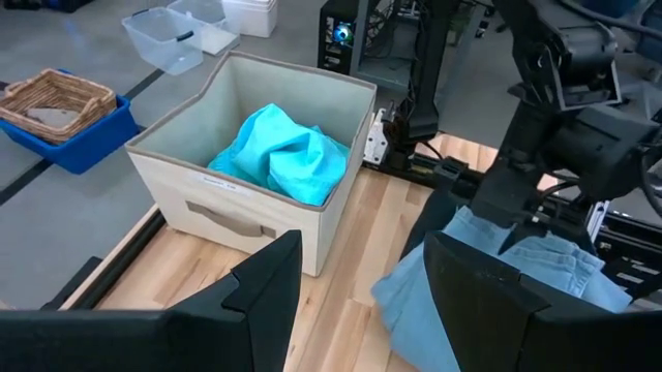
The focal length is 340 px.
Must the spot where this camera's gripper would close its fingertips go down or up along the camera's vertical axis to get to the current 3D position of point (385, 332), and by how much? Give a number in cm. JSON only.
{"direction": "down", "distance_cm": 20.4}

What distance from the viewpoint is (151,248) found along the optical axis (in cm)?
57.9

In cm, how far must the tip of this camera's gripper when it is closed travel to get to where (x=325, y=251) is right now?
46.6

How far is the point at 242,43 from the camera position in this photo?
265.7 centimetres

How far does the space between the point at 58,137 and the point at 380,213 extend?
1.757 m

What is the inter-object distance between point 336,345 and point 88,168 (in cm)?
186.2

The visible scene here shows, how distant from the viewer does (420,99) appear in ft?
1.920

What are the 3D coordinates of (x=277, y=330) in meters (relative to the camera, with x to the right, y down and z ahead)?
(-0.013, 0.032, 0.077)

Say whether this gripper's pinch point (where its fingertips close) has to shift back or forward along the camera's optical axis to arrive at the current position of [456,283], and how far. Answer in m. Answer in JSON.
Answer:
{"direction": "back", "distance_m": 0.026}

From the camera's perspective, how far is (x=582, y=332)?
4.7 cm

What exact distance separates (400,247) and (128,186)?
1.625 meters

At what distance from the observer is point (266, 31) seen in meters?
2.707

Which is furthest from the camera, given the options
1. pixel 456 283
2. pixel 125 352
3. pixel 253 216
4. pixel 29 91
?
pixel 29 91

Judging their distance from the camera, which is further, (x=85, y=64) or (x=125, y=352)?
(x=85, y=64)

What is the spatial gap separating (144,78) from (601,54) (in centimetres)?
259.5

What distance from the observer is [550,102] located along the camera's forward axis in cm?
31.7

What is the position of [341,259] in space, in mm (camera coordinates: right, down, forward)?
(14, 125, 597)

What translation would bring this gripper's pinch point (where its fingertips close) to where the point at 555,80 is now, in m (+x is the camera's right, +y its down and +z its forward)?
(0.195, -0.120, 0.197)

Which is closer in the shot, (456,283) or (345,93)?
(456,283)

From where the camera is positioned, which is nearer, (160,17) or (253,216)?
(253,216)

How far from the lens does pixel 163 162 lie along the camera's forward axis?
45.4cm

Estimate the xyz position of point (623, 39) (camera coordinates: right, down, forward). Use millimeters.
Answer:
(2536, -1316, 2916)

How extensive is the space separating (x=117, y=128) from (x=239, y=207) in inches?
68.92

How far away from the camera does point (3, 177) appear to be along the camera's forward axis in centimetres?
170.3

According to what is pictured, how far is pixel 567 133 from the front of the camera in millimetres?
327

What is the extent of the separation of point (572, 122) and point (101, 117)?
207.0 centimetres

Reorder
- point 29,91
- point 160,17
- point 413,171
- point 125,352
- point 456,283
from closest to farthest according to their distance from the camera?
point 125,352 → point 456,283 → point 413,171 → point 29,91 → point 160,17
